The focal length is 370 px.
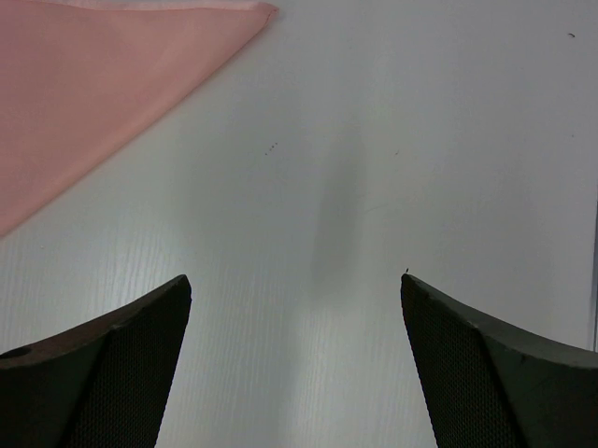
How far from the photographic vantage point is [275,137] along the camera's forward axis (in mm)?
302

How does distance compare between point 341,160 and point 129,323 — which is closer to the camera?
point 129,323

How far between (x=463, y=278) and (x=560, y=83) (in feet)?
0.634

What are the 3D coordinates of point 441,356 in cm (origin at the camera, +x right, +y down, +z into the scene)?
(4.3, 3.9, 10.8)

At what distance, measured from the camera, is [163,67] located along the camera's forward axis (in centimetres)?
30.0

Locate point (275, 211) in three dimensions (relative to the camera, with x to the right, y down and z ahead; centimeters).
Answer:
(-1.8, -1.1, 29.8)

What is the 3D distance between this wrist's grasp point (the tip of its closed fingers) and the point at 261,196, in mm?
158

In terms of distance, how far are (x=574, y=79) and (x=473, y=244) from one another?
174 mm

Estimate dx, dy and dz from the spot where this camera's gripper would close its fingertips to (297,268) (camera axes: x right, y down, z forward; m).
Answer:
(0.002, 0.014, 0.148)

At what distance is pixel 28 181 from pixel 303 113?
0.228 metres

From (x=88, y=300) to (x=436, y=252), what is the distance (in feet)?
0.933

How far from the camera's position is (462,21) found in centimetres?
31.7

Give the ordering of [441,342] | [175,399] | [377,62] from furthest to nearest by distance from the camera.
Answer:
1. [377,62]
2. [175,399]
3. [441,342]

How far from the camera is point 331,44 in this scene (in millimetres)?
309

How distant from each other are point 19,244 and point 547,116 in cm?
45.3

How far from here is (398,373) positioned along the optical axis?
0.296 meters

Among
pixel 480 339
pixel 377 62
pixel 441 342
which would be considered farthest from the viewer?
pixel 377 62

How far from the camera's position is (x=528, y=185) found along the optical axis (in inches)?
12.23

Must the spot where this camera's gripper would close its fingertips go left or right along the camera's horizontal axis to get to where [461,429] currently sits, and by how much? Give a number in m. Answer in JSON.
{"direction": "right", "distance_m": 0.045}

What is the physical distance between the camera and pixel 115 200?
292 millimetres

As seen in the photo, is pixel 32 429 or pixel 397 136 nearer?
pixel 32 429

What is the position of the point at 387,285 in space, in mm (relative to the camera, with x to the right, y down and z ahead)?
(74, 49, 299)

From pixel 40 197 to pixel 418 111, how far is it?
31.8cm

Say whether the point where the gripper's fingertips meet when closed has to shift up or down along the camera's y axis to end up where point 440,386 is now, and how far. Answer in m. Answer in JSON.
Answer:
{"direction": "down", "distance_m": 0.028}

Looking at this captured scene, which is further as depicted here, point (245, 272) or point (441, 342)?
point (245, 272)

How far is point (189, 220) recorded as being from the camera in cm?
29.4

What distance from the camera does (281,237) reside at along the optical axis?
297 mm
